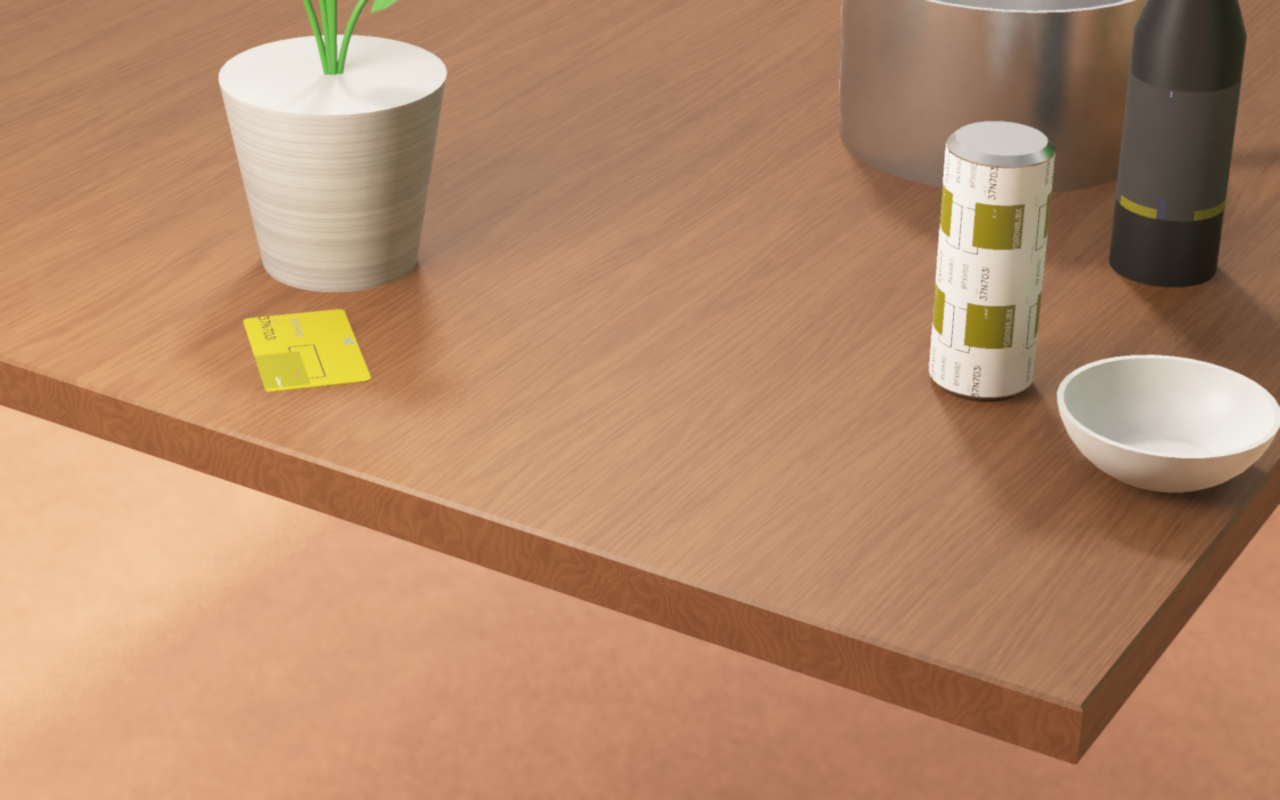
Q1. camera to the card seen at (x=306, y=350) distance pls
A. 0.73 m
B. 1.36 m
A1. B

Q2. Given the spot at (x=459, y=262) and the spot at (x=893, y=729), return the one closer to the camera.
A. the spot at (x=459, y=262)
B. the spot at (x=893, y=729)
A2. A

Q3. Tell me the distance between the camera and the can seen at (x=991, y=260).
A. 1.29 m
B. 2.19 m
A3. A

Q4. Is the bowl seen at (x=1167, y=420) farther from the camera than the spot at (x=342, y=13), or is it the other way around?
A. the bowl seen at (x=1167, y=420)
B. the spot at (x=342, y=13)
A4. B

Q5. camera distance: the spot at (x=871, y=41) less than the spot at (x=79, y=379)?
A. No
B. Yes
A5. A

